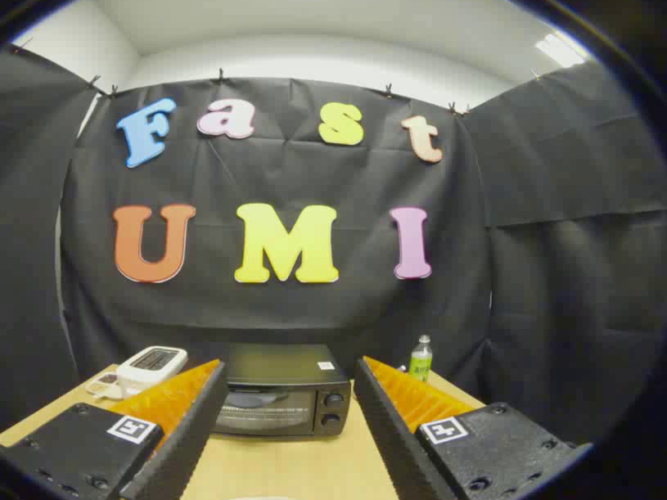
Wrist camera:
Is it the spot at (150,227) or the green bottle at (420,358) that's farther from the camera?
Of the spot at (150,227) and the green bottle at (420,358), the more remote from the camera is the spot at (150,227).

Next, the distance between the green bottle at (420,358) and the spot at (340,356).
Measured point to point, the green bottle at (420,358) and the spot at (340,356) are 32.1 centimetres apart.

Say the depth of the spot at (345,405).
The distance from the camera to the spot at (345,405) is 41.8 centimetres.

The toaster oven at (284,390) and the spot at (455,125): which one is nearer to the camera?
Out of the toaster oven at (284,390) and the spot at (455,125), closest to the camera is the toaster oven at (284,390).

